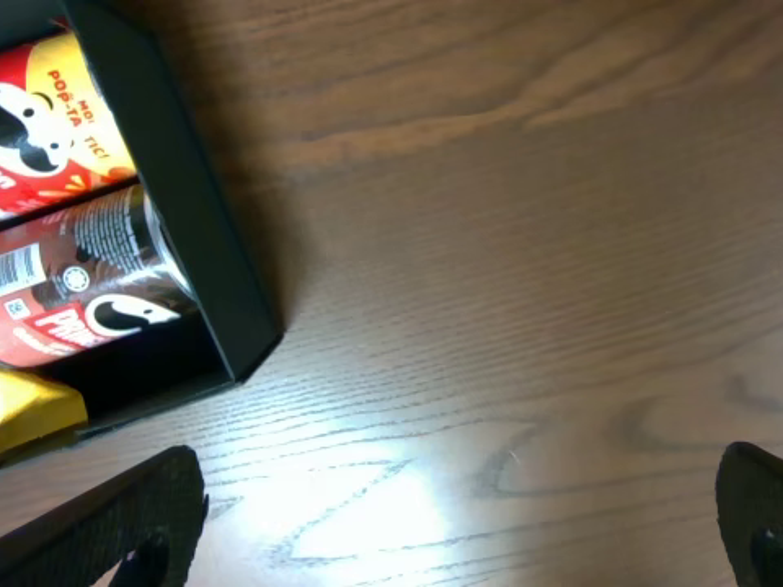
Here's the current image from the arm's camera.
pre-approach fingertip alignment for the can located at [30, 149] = 17.9 cm left; 3.4 cm up
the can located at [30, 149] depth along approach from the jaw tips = 15.3 cm
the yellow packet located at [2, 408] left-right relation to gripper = Left
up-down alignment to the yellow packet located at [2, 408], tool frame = 8.4 cm down
